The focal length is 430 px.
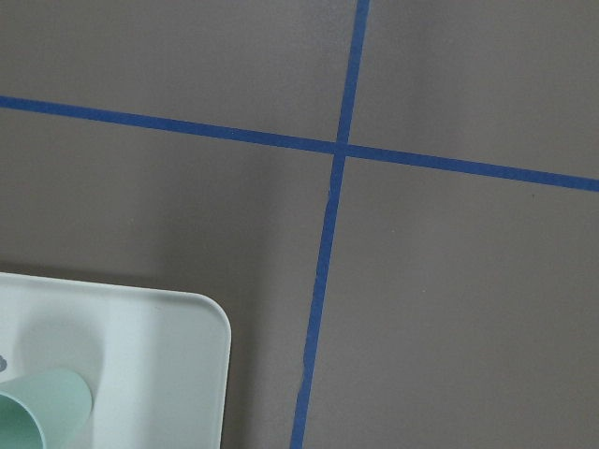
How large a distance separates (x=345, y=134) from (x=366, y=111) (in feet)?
0.085

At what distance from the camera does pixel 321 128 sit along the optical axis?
14.42 inches

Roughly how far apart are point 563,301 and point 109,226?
390 millimetres

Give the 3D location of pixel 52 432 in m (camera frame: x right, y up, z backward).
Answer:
(-0.166, -0.142, -0.290)

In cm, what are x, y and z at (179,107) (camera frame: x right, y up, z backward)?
(-10.3, 9.9, -36.7)

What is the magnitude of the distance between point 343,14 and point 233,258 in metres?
0.227

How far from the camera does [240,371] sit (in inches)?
14.37

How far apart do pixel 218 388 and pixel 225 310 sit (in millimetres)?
65

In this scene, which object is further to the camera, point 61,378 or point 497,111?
point 497,111

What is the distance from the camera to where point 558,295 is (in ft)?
1.190

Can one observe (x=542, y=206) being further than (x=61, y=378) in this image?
Yes

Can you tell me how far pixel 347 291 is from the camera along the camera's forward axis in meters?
0.365

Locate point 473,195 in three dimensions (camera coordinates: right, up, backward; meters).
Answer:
(0.146, 0.023, -0.364)

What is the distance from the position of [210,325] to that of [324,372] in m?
0.104

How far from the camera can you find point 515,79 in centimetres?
36.5

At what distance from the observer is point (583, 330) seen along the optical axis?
362mm

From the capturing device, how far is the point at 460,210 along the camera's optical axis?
0.364 metres

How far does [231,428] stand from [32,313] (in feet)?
0.638

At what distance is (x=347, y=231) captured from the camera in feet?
1.198

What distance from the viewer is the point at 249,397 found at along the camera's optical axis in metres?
0.365
